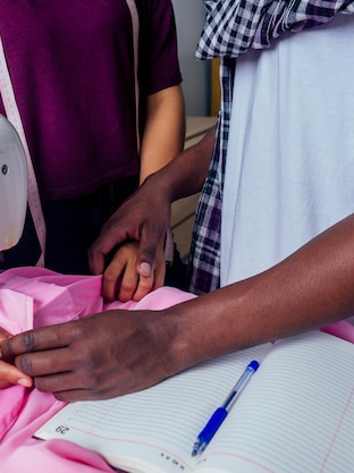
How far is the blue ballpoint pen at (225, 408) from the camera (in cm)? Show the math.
Opposite edges: (255, 360), (192, 456)
Actual size across the view ≈ 11.6 cm
Apparent size = √((255 − 192)² + (456 − 360)²) = 115 px
Focal length ≈ 510 px
Distance from the camera = focal length × actual size / apparent size = 510 × 11.6 / 115 = 51.4 cm
